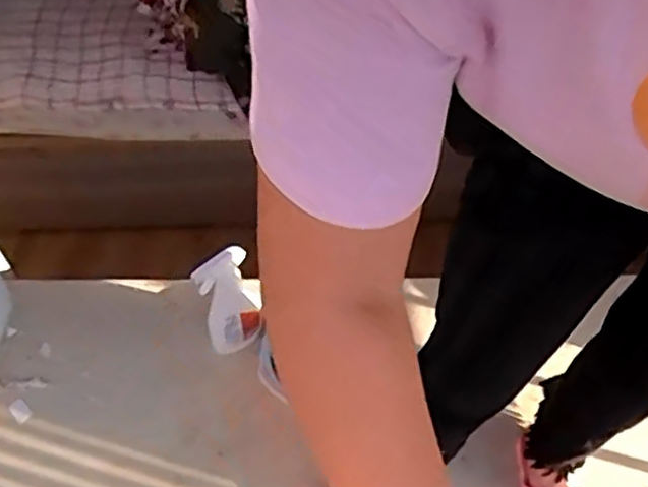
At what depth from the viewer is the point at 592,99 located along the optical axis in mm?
264

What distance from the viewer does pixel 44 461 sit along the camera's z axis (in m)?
1.100

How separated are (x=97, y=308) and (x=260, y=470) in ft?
1.428

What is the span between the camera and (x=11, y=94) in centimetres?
168.8

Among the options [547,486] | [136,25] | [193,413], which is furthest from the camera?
[136,25]

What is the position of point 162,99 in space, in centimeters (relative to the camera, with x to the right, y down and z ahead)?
(-43.5, -38.8, 184.1)

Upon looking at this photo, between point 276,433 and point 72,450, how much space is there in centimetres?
33.2

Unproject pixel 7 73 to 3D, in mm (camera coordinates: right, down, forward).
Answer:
(-788, -423, 1708)

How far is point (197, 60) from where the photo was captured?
5.448 feet

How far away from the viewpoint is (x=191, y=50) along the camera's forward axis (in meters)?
1.670

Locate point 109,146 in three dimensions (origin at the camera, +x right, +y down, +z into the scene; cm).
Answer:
(-55.4, -25.0, 177.0)

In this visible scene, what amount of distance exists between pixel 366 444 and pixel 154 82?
1.630 m

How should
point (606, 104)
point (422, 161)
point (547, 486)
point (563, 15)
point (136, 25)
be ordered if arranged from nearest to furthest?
point (563, 15), point (606, 104), point (422, 161), point (547, 486), point (136, 25)

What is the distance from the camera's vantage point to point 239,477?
42.86 inches

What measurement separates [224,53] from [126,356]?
829 millimetres

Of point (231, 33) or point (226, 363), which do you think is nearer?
point (226, 363)

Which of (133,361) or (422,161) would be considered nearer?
(422,161)

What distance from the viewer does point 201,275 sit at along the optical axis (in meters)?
1.030

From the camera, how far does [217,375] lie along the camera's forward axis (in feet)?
3.938

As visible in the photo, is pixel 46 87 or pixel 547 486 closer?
pixel 547 486

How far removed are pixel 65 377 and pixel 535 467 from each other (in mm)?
791

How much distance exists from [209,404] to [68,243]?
93.8cm

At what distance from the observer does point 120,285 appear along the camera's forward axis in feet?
4.265
